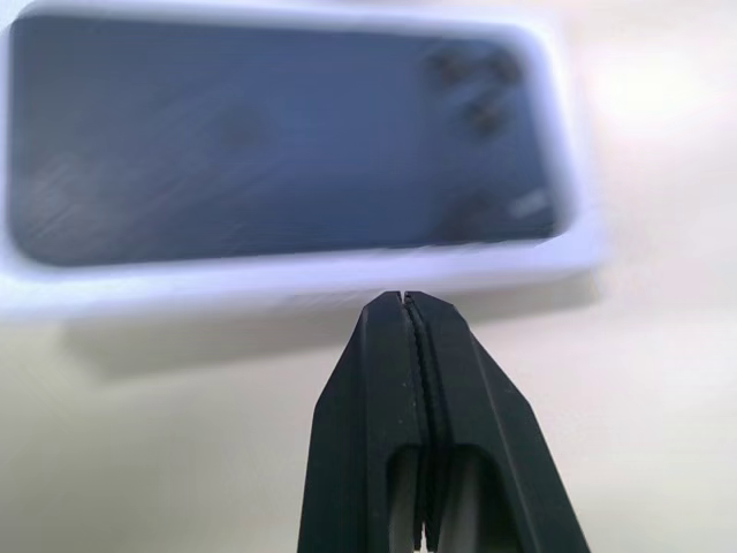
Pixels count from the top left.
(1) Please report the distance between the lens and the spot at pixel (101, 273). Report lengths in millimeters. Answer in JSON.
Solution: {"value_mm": 97}
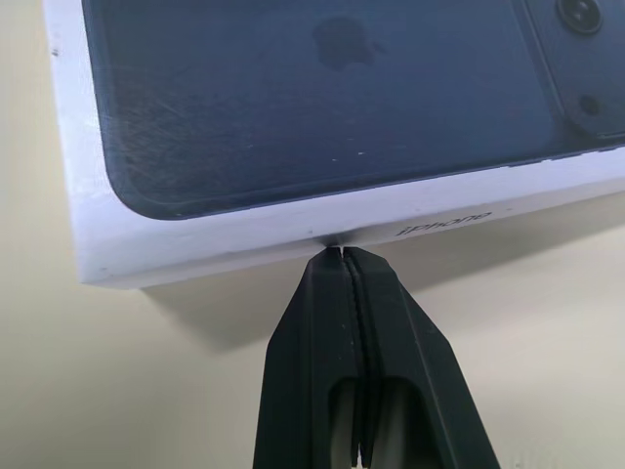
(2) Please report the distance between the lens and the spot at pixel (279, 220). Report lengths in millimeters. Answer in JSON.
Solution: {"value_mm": 82}
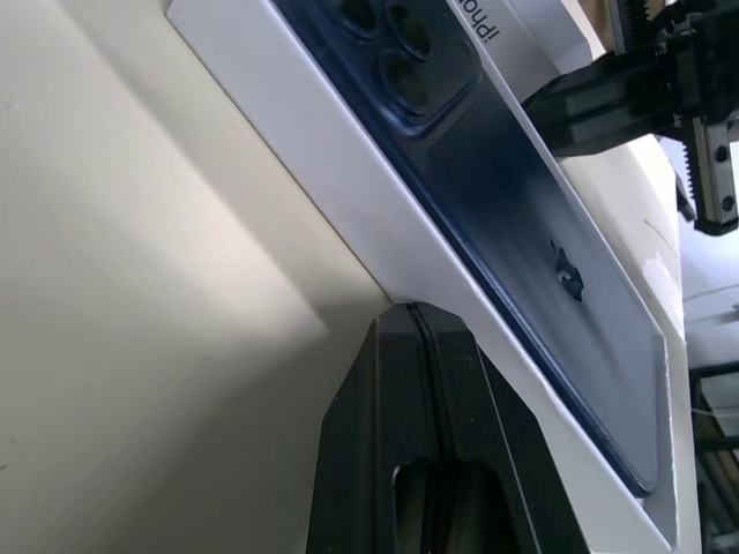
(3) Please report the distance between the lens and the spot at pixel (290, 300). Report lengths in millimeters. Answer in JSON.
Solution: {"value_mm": 89}
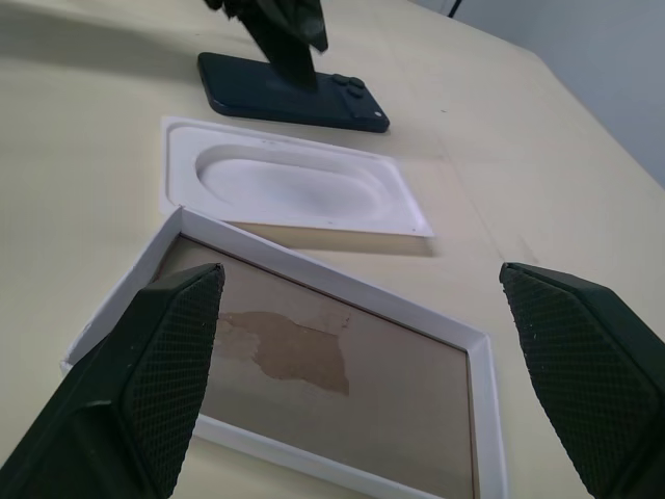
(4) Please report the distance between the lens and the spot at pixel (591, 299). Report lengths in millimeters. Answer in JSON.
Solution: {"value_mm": 73}
